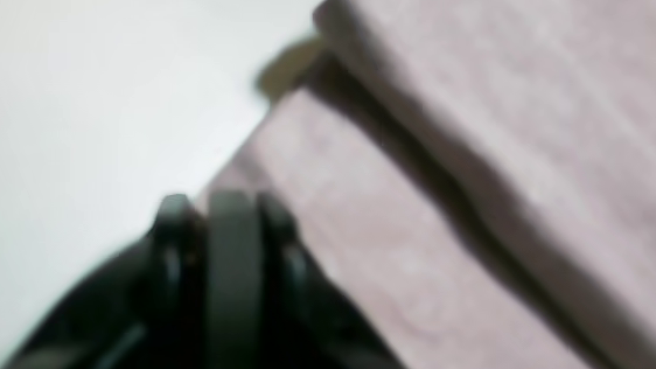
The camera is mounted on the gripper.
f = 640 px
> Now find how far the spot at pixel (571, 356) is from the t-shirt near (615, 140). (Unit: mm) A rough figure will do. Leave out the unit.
58
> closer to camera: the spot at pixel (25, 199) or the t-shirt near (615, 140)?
spot at pixel (25, 199)
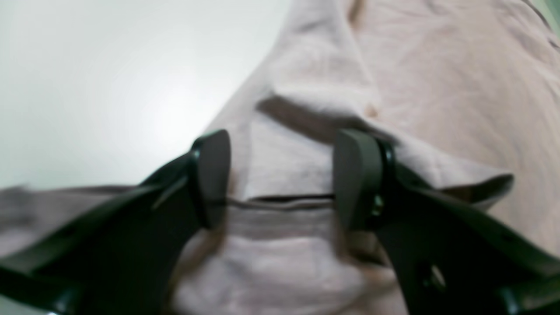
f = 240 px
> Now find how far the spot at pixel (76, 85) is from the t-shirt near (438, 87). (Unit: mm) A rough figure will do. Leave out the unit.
274
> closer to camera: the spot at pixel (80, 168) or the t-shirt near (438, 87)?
spot at pixel (80, 168)
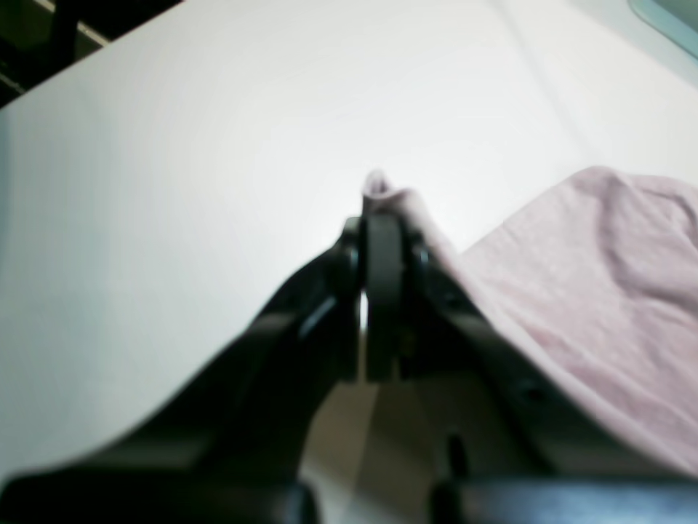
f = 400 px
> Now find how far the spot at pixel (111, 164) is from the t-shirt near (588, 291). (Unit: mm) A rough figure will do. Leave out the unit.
331
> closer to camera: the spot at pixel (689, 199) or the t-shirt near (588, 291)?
t-shirt near (588, 291)
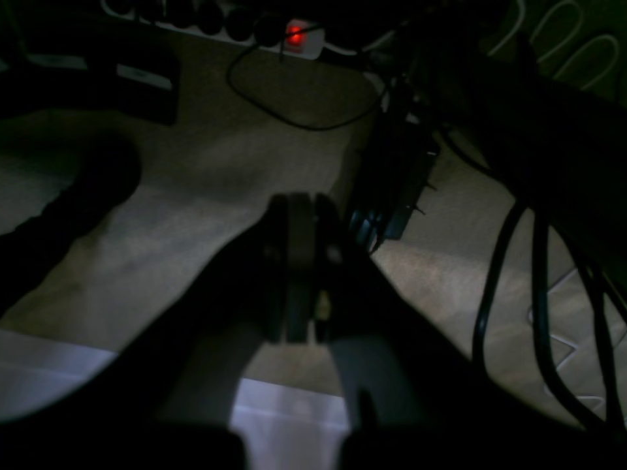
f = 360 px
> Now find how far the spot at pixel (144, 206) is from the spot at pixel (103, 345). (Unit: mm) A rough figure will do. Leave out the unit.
539
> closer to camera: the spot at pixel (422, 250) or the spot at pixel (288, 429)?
spot at pixel (422, 250)
